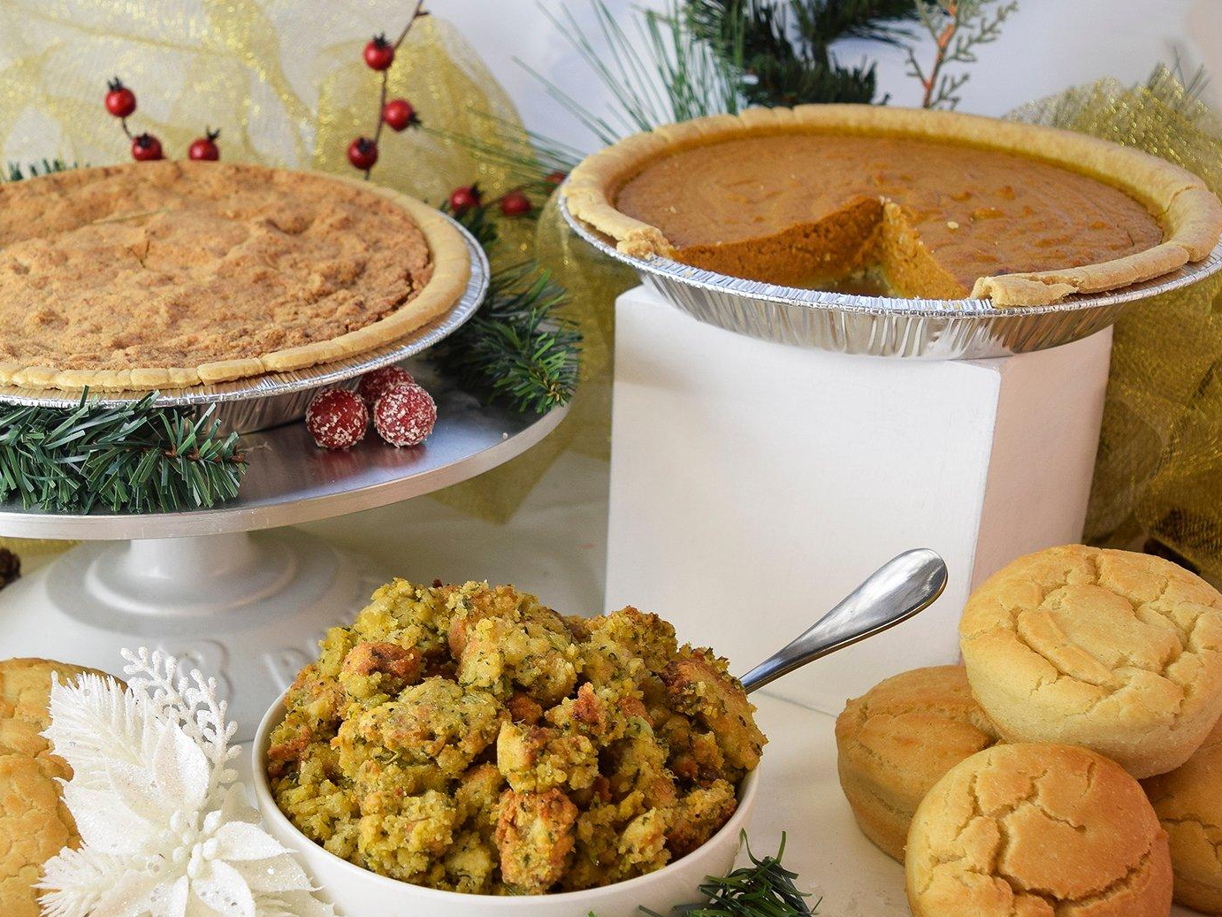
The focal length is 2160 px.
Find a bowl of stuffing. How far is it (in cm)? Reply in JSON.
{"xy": [517, 769], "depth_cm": 61.7}
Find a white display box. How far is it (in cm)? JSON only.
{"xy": [832, 483], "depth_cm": 77.7}
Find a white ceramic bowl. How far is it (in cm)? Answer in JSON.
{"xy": [488, 916], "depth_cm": 61.5}
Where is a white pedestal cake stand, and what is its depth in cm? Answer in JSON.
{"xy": [188, 555], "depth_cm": 84.7}
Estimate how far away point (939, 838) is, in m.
0.64
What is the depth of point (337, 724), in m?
0.66
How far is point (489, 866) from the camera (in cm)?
62.0
